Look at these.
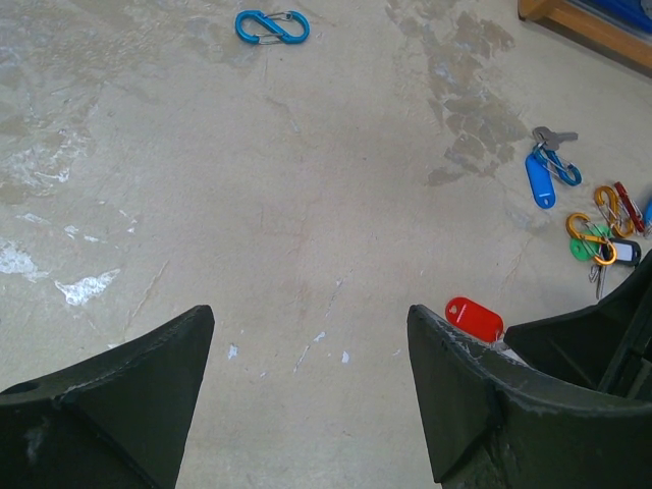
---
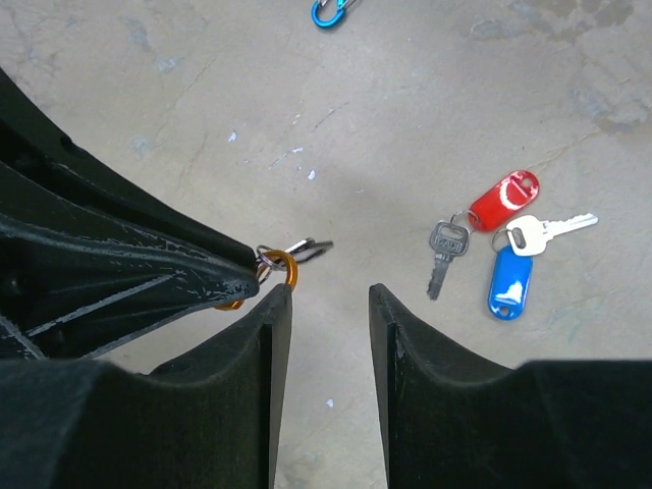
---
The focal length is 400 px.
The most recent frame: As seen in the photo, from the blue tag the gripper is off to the left.
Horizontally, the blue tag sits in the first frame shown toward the right.
